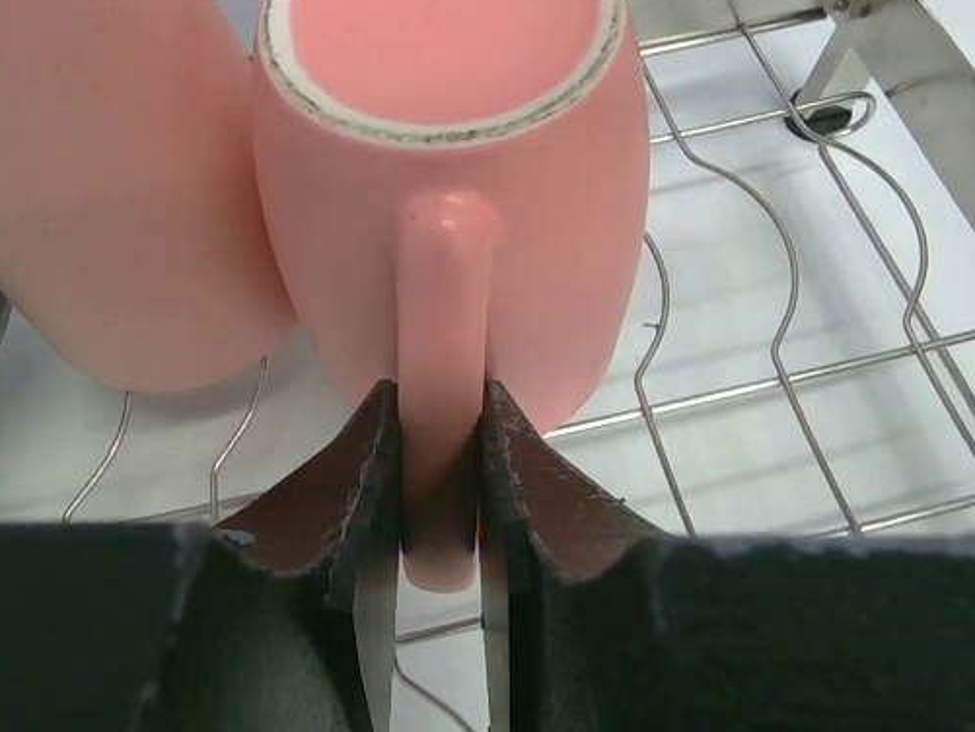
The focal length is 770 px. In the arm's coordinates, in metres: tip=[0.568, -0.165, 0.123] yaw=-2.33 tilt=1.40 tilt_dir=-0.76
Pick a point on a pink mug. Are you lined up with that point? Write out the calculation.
Pink mug: at (446, 125)
Spot straight below the gripper: (447, 398)
Offset right in the picture ~ 0.001 m
Offset up in the picture ~ 0.020 m
Picture right, in the arm's axes = (cos(yaw), sin(yaw)) = (cos(-2.33), sin(-2.33)) = (-0.688, -0.725)
Picture up, in the arm's axes = (-sin(yaw), cos(yaw)) = (0.725, -0.688)
Move = offset right * picture right + offset up * picture up = 0.001 * (-0.688, -0.725) + 0.020 * (0.725, -0.688) = (0.014, -0.014) m
New position = tip + move = (0.568, -0.165) + (0.014, -0.014) = (0.582, -0.179) m
Length of the move = sqrt(0.014**2 + (-0.014)**2) = 0.01980 m
Lined up (within 0.02 m)? 0.01980 < 0.02, so yes
